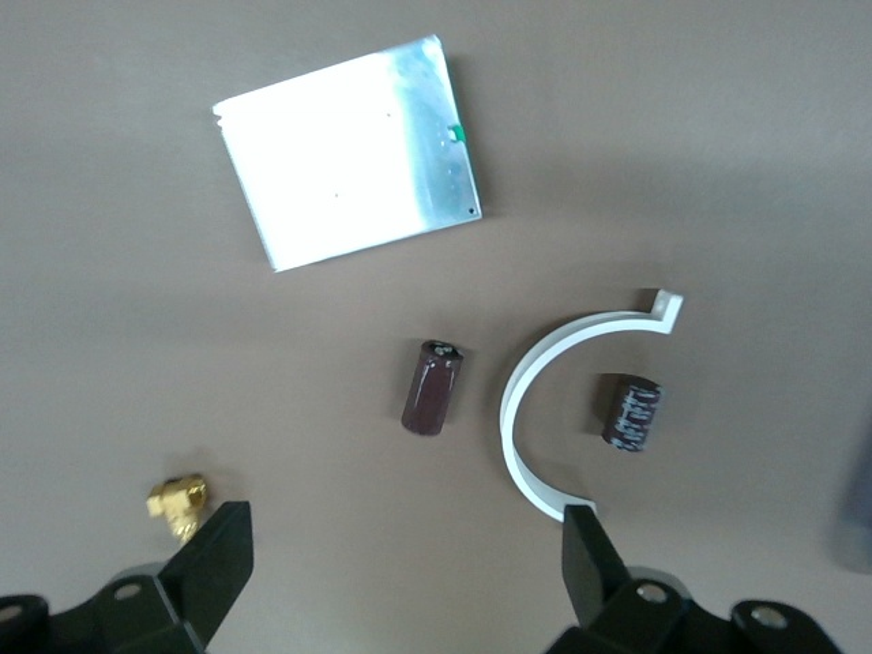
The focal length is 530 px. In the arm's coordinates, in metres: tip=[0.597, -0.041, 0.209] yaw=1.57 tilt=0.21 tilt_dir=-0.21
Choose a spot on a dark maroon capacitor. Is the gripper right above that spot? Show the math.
Dark maroon capacitor: at (440, 360)
Going straight down, the gripper lands at: (438, 331)
Offset right in the picture: about 0.002 m
Offset up in the picture: about -0.013 m
Picture right, in the arm's axes = (cos(yaw), sin(yaw)) = (cos(1.57), sin(1.57)) = (0.001, 1.000)
Picture up, in the arm's axes = (-sin(yaw), cos(yaw)) = (-1.000, 0.001)
Move = offset right * picture right + offset up * picture up = 0.002 * (0.001, 1.000) + (-0.013) * (-1.000, 0.001) = (0.013, 0.002) m
Goal = tip + move = (0.597, -0.041) + (0.013, 0.002) = (0.610, -0.039) m
Distance to move = sqrt(0.013^2 + 0.002^2) = 0.013 m
Lined up (within 0.02 m)? 0.013 < 0.02, so yes
